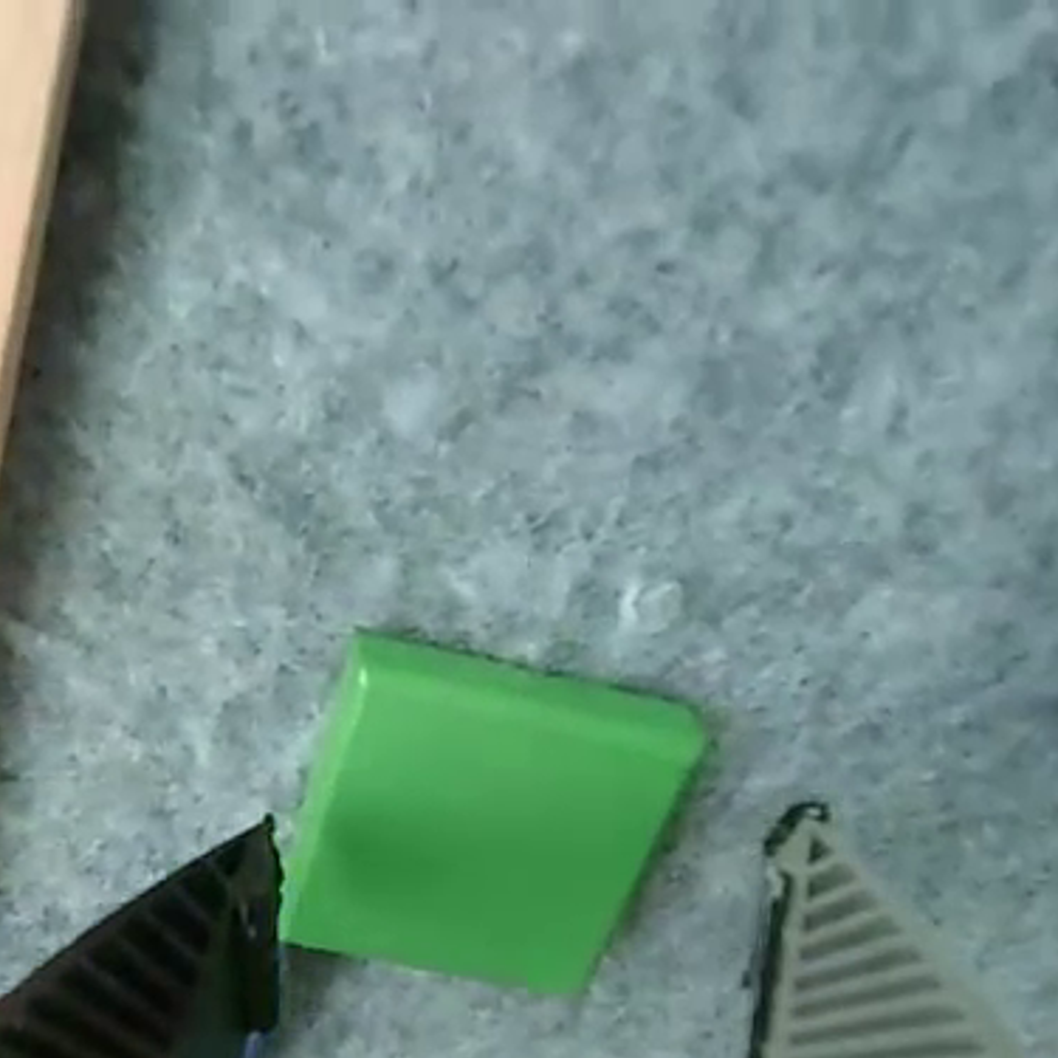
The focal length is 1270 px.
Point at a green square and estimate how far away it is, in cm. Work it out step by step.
Location: (489, 805)
Opposite edges: (311, 784), (647, 858)
Size in pixels = sqrt((647 - 311)**2 + (858 - 784)**2) = 344 px
Physical size ~ 3.5 cm
Depth = focal length * physical size / size in pixels = 1270 * 3.5 / 344 = 12.9 cm
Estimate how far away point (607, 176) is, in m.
0.104
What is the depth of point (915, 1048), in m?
0.089
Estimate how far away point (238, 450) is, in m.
0.117
